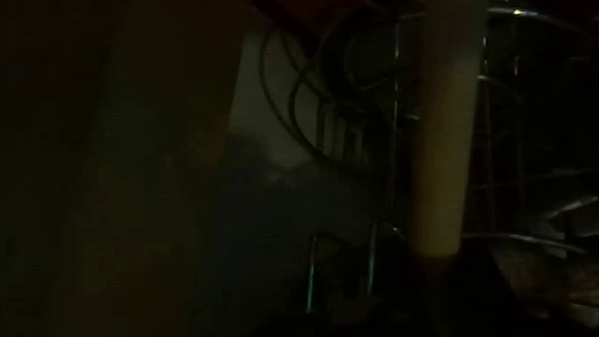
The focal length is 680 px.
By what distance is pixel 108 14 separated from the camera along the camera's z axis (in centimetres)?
17.5

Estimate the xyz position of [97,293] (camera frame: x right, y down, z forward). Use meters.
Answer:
(-0.048, 0.030, 0.162)

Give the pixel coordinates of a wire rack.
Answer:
(501, 24)

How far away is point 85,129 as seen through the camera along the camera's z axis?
0.17m

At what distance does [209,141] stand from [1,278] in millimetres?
71

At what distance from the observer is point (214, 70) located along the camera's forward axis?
0.20 meters

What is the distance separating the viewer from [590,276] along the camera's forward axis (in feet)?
0.81

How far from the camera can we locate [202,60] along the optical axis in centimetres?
19.9

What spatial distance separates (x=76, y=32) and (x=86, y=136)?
0.03m

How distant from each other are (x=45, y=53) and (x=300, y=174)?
240 mm

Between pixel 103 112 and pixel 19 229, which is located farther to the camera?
pixel 103 112

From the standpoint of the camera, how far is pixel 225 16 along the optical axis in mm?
209

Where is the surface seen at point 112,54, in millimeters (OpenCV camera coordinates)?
(-47, -29, 174)

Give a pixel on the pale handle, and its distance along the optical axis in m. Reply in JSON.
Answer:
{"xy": [449, 80], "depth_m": 0.131}

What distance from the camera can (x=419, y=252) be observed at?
5.97 inches

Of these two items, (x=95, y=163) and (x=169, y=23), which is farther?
(x=169, y=23)

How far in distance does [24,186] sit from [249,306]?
0.20 meters

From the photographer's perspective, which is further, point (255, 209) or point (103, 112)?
point (255, 209)

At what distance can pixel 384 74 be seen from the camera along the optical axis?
37.5 cm
